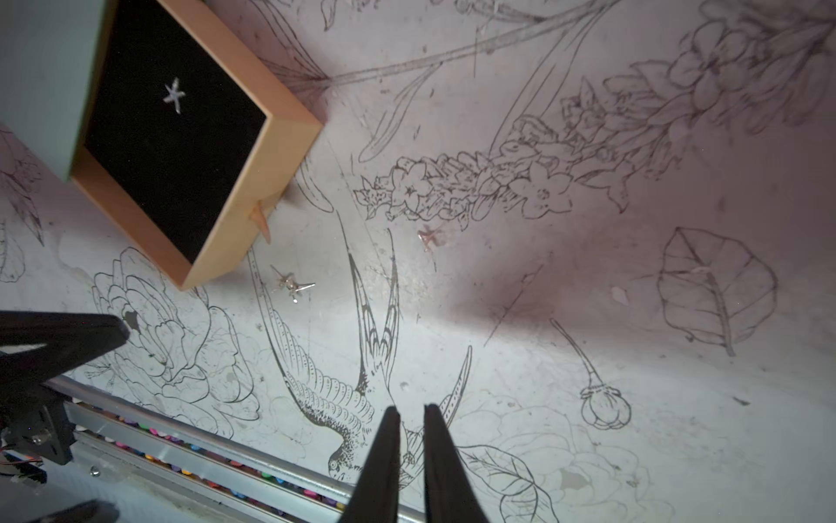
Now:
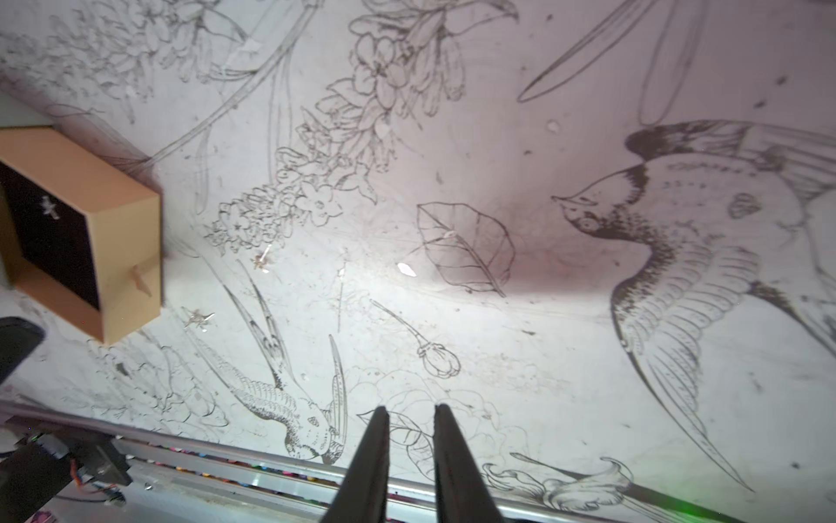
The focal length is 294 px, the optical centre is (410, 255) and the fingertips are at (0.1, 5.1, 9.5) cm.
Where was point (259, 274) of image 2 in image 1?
[410, 253]
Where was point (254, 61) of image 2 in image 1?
[546, 7]
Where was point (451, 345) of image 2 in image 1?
[631, 394]
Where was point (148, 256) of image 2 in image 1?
[272, 193]
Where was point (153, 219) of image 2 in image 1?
[302, 151]
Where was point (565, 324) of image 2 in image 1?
[793, 402]
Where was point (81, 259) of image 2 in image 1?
[189, 171]
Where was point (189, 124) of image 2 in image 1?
[409, 54]
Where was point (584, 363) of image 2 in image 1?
[793, 450]
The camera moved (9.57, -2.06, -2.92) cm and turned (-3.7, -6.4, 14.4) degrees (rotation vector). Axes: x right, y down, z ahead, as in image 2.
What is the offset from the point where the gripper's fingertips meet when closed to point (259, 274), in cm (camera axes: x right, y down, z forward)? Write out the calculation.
In image 1: (410, 253)
Lens distortion: small
Corrected for the turn = (410, 253) rotated by (3.7, 6.4, -14.4) degrees = (440, 230)
Disparity in x = 440 - 259 = 181 px
Pixels from centre = 440 - 410 = 30 px
Depth = (focal length · move right - pixels from centre · move ahead) / disparity = (294 · 9.57 - 30 · (-2.92)) / 181 = (2813.58 - (-87.6)) / 181 = 2901.18 / 181 = 16.0 cm
Right of the camera = (x - centre x) · depth / focal length = (259 - 410) · 16.0 / 294 = -8.2 cm
Down from the camera = (y - centre y) · depth / focal length = (274 - 255) · 16.0 / 294 = 1.0 cm
Offset = (right, down, depth) - fingertips = (-8.2, 1.0, 16.0) - (0.1, 5.1, 9.5) = (-8.3, -4.1, 6.5) cm
Would closing now pinch that exact spot? no
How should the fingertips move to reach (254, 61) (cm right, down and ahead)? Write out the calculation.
In image 1: (546, 7)
Lens distortion: small
Corrected for the turn = (546, 7) rotated by (3.7, 6.4, -14.4) degrees = (520, -75)
Disparity in x = 520 - 254 = 266 px
Pixels from centre = 520 - 410 = 110 px
Depth = (focal length · move right - pixels from centre · move ahead) / disparity = (294 · 9.57 - 110 · (-2.92)) / 266 = (2813.58 - (-321.2)) / 266 = 3134.78 / 266 = 11.8 cm
Right of the camera ≈ -6.3 cm
Down from the camera ≈ -7.3 cm
Offset = (right, down, depth) - fingertips = (-6.3, -7.3, 11.8) - (0.1, 5.1, 9.5) = (-6.4, -12.4, 2.3) cm
Would closing now pinch that exact spot? no
